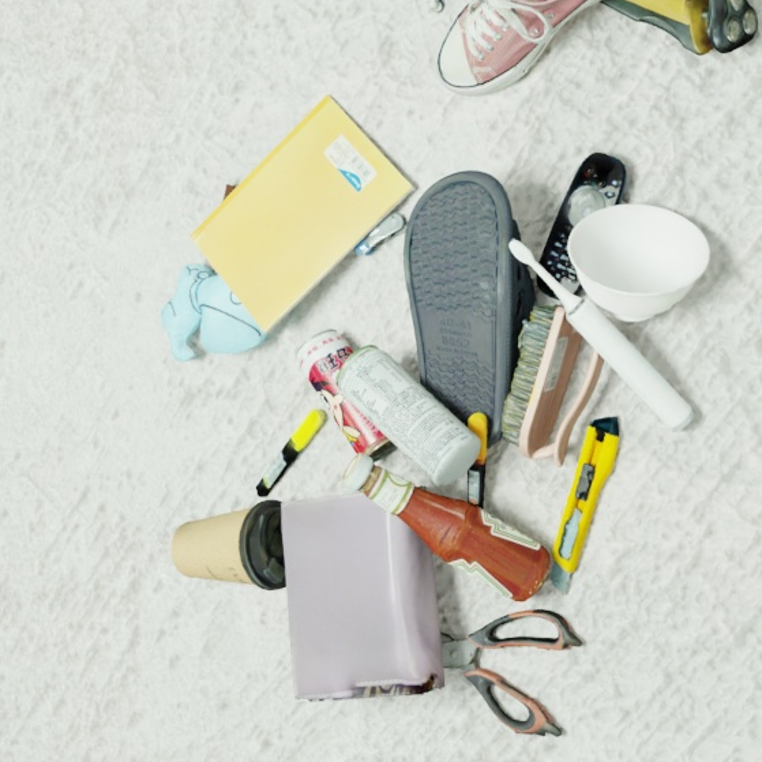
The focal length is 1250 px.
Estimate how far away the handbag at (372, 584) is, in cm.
121.0
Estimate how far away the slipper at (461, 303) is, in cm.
116.1
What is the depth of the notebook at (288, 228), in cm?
125.0
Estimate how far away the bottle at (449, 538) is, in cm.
114.1
